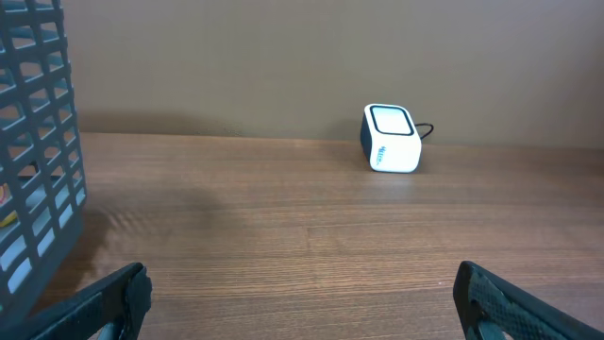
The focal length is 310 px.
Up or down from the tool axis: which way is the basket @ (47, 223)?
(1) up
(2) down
(2)
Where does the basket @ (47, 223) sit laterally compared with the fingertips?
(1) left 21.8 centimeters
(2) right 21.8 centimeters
(1)
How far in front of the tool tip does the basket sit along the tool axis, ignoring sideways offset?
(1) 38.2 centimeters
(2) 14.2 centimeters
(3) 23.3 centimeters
(2)
